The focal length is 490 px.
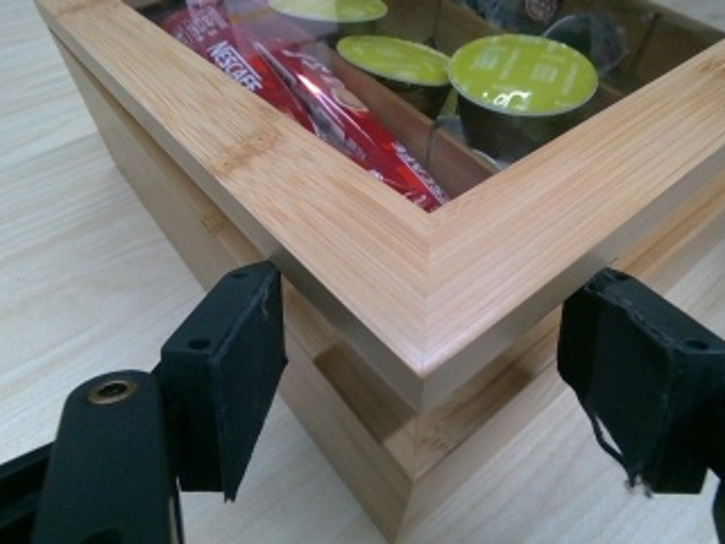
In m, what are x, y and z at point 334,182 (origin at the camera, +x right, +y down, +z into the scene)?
(-0.005, -0.017, 0.094)

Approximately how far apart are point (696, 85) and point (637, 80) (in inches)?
5.45

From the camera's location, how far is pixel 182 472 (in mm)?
73

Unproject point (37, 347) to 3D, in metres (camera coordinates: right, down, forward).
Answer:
(-0.128, 0.030, 0.198)

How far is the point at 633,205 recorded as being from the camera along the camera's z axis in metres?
0.09

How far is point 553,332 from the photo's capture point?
0.10 m

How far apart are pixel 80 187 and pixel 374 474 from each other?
22.6cm

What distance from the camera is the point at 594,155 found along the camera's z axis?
9.4 centimetres

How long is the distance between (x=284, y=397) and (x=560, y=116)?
0.14 m

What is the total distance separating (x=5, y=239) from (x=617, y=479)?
0.28 meters

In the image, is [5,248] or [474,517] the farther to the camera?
[5,248]

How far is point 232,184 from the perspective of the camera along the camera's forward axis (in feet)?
0.31

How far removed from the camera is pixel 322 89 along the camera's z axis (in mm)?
177

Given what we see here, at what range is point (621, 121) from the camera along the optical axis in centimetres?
10.1

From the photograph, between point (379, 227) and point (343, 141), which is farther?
point (343, 141)

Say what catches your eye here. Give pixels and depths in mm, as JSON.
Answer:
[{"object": "lid", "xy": [436, 266], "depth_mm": 79}]

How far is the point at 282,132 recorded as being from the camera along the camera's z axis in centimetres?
10.6

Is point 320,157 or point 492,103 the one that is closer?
point 320,157
